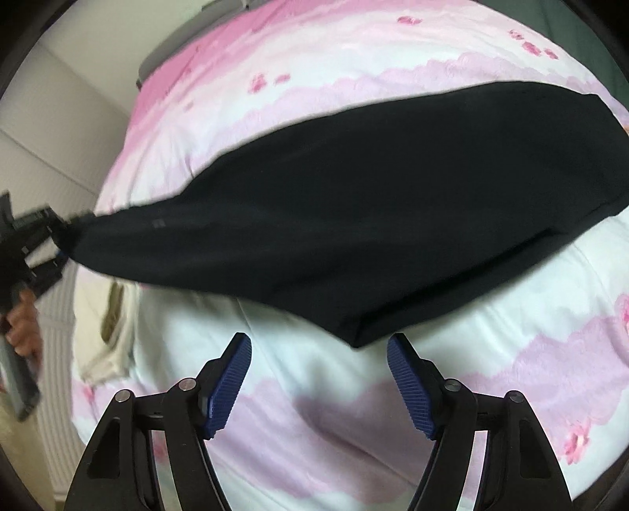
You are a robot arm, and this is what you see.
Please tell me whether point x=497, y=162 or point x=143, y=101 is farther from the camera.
Point x=143, y=101
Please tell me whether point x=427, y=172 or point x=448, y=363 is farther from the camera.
Point x=427, y=172
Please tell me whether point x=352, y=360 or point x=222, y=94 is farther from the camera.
Point x=222, y=94
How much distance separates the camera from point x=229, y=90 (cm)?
38.9 cm
